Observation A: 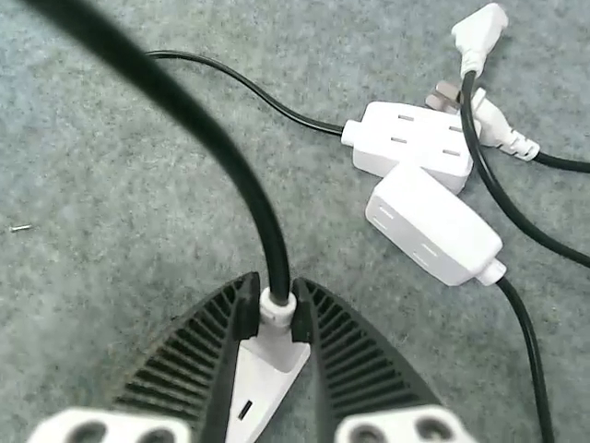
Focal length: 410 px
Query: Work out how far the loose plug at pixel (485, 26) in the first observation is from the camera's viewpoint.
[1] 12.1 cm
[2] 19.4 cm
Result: 2
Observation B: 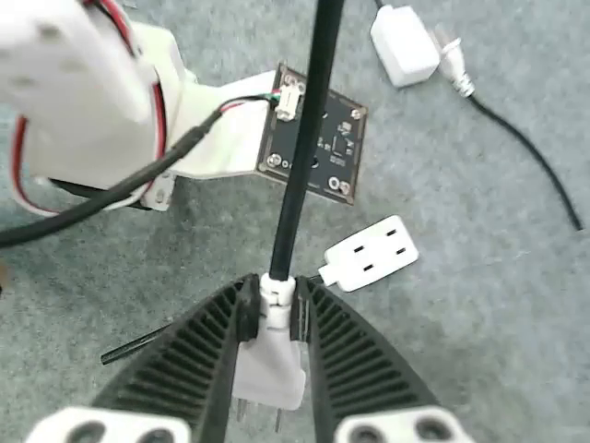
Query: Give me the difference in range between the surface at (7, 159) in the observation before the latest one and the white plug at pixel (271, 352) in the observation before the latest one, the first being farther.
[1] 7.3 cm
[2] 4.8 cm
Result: 1
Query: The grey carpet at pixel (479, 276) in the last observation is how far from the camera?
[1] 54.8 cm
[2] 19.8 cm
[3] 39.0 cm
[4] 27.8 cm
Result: 4
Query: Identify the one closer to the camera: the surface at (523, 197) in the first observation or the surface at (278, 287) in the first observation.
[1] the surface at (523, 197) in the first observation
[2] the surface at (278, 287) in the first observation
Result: 2
